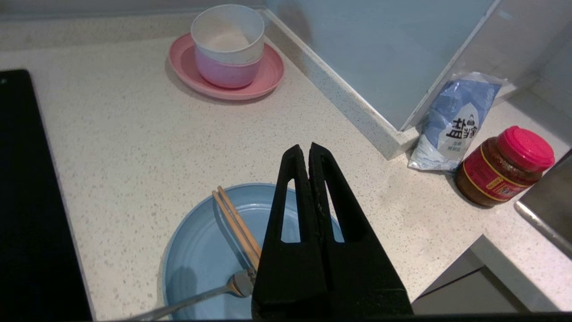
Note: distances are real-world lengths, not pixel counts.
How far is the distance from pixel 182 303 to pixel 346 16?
45.3 cm

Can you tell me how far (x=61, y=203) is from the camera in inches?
12.18

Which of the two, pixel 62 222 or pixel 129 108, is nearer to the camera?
pixel 62 222

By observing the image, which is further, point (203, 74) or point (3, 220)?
point (203, 74)

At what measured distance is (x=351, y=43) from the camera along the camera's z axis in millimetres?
464

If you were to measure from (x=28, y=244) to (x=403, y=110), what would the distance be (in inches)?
18.98

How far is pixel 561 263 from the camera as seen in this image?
410 millimetres

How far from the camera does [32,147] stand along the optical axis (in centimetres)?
34.4

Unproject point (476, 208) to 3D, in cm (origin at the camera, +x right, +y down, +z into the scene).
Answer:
(30.0, 6.7, 44.4)

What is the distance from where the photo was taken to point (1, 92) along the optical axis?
384mm

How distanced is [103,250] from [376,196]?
0.344 m

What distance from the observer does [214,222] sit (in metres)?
0.320

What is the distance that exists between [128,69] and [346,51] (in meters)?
0.366

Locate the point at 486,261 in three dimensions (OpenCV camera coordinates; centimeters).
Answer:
(30.6, 14.6, 42.8)

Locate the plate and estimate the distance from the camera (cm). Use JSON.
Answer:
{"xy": [201, 250], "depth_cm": 30.1}

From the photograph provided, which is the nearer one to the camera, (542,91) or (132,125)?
(132,125)

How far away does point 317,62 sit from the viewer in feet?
1.758

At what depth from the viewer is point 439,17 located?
1.129ft
